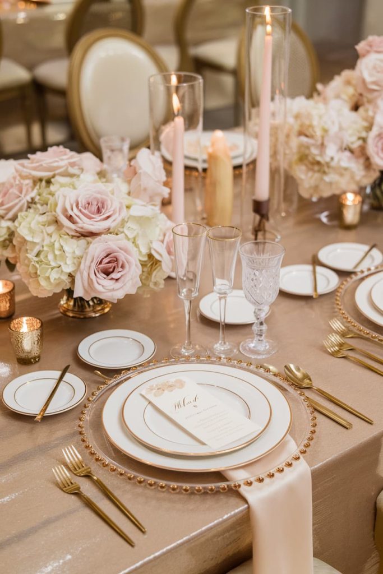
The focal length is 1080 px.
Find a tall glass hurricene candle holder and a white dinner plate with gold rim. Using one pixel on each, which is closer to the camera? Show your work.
Tall glass hurricene candle holder: pixel (265, 114), depth ≈ 205.0 cm
White dinner plate with gold rim: pixel (195, 461), depth ≈ 146.7 cm
Comparison: 146.7 < 205.0
Closer to the camera: white dinner plate with gold rim
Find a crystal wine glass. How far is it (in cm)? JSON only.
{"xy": [188, 278], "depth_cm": 169.1}
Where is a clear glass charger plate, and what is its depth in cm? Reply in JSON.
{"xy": [185, 478], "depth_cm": 146.6}
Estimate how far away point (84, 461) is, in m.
1.508
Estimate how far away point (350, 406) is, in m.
1.624
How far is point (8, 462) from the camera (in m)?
1.514
